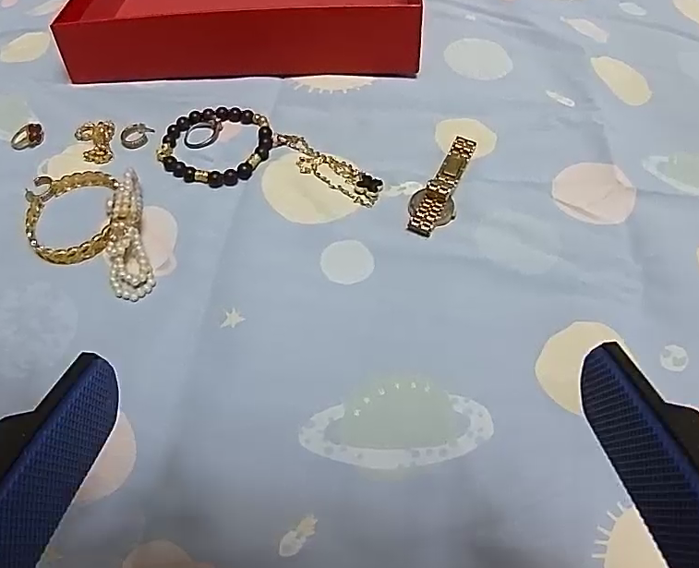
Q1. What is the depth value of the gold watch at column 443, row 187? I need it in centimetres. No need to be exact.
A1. I'd estimate 29 cm.

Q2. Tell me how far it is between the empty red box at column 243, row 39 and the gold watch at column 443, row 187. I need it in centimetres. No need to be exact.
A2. 15 cm or so.

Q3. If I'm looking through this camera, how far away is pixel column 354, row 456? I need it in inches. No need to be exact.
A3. Close to 9 in.

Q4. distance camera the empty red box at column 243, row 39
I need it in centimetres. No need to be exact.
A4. 31 cm, roughly.

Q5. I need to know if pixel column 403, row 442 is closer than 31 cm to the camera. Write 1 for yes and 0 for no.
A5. 1

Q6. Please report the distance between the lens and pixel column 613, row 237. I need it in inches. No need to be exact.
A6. I'd say 11 in.

